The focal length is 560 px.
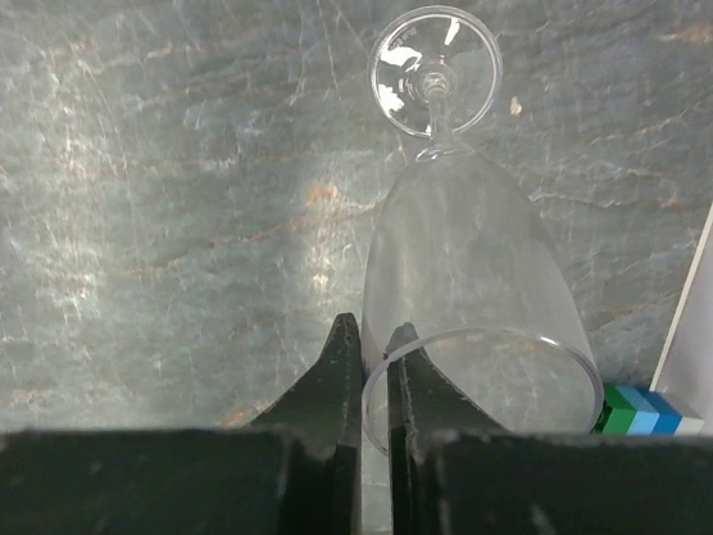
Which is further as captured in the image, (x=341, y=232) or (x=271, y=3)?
(x=341, y=232)

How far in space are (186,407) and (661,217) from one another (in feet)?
1.107

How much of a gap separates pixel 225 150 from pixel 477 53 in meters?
0.151

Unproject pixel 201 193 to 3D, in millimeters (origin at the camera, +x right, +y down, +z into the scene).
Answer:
(-87, -42, 320)

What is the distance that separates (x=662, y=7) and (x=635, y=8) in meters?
0.017

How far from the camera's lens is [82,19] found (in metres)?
0.281

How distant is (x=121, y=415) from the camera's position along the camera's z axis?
0.370 metres

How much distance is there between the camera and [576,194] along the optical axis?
341mm

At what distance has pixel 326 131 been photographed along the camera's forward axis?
0.313m

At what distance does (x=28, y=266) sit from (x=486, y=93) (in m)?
0.281

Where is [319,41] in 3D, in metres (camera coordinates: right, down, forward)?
(-0.019, -0.120, 0.294)

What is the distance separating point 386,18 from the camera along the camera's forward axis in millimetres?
293

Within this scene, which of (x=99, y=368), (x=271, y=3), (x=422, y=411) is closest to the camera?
(x=422, y=411)

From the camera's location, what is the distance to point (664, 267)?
368 mm

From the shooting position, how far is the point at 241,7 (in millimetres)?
285

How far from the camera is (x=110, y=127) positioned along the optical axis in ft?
0.990

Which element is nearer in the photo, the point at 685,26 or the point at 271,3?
the point at 271,3
